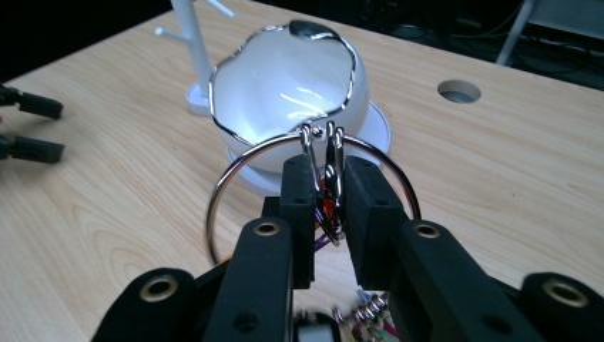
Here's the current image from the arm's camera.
Report the point-to-point distance between the white stand @ (195, 47) and the point at (202, 213).
A. 8.7 centimetres
B. 17.9 centimetres
C. 12.5 centimetres
Answer: B
What's the range from the camera to the white stand @ (195, 47)?
A. 15.6 centimetres
B. 33.0 centimetres
C. 70.0 centimetres
Answer: B
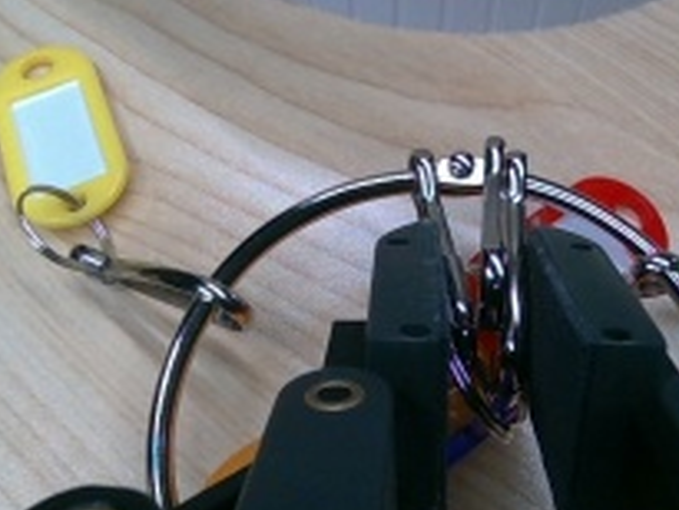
Report the point-to-point distance between the point at (303, 114) and the yellow tag @ (61, 137).
A. 1.6 centimetres
B. 2.3 centimetres
C. 4.7 centimetres
D. 3.3 centimetres
Answer: C
What's the range from the camera to the yellow tag @ (61, 137)?
A. 14.8 centimetres
B. 7.3 centimetres
Answer: A
